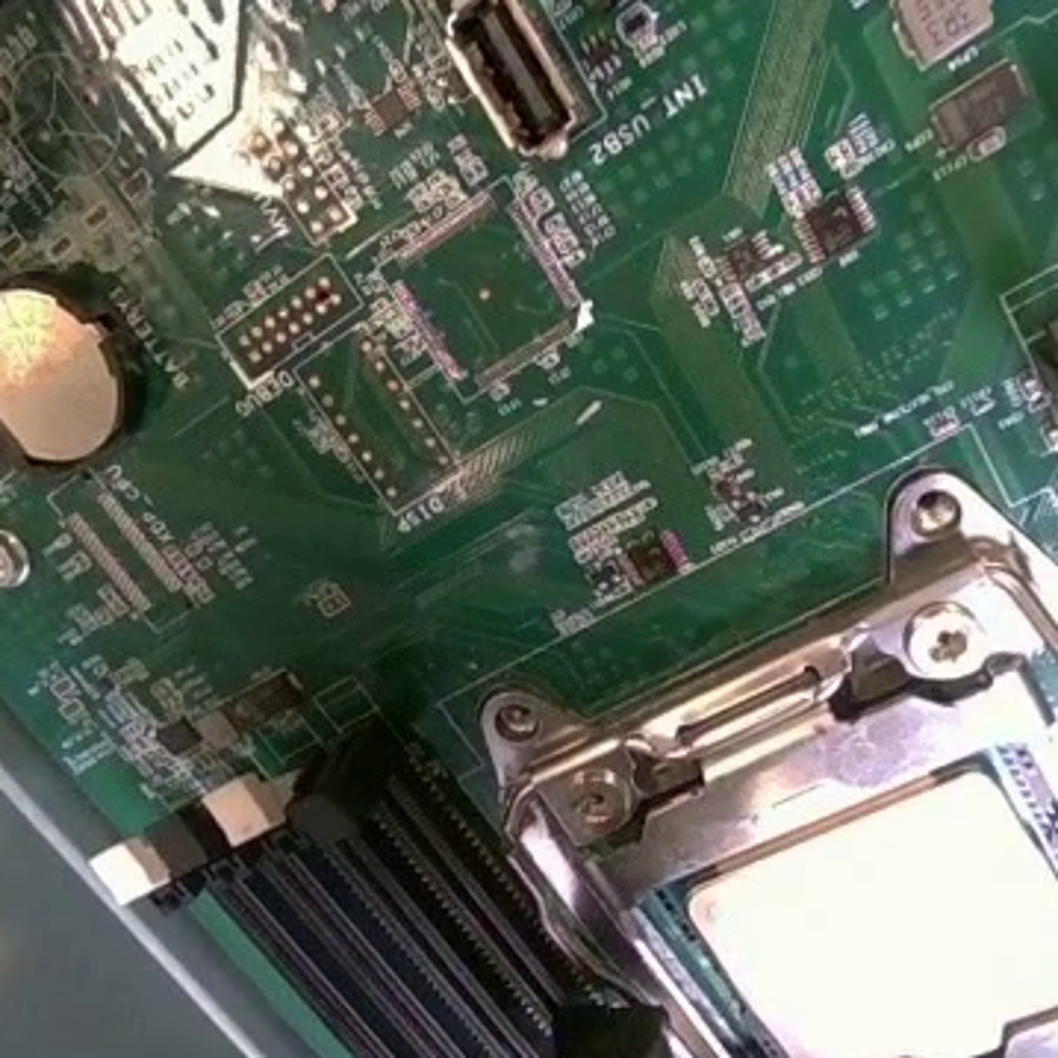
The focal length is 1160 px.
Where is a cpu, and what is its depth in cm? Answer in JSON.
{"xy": [912, 915], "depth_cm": 14.5}
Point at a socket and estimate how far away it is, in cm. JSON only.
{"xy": [876, 820], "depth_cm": 14.0}
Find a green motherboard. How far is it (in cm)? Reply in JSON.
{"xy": [467, 408], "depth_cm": 13.2}
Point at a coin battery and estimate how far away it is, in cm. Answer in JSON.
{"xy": [39, 366], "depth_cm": 13.2}
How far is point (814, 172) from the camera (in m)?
0.115
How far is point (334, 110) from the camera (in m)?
0.119
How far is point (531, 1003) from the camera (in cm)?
17.0
